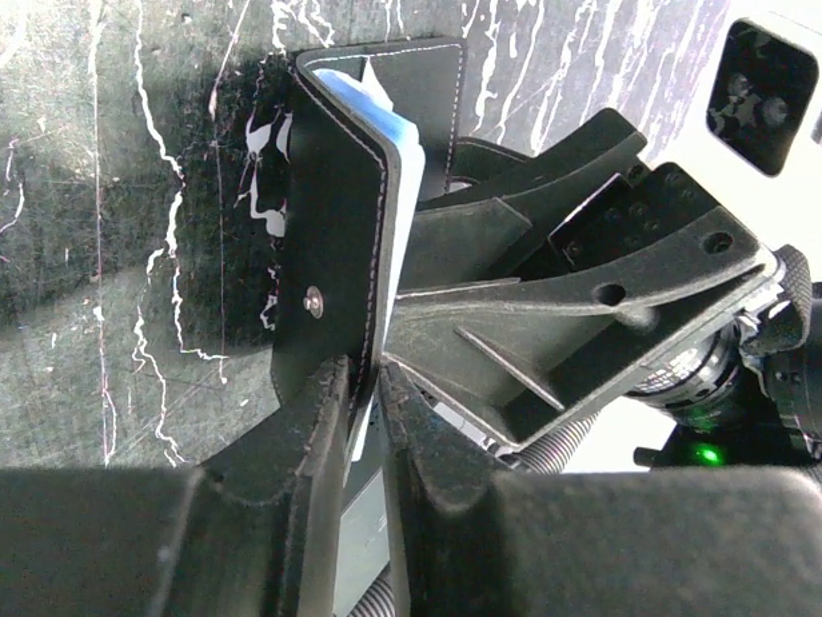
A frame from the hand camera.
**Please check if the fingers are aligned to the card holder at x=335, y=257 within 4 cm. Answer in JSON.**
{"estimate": true}

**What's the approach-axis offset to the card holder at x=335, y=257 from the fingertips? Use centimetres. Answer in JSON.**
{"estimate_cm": 2}

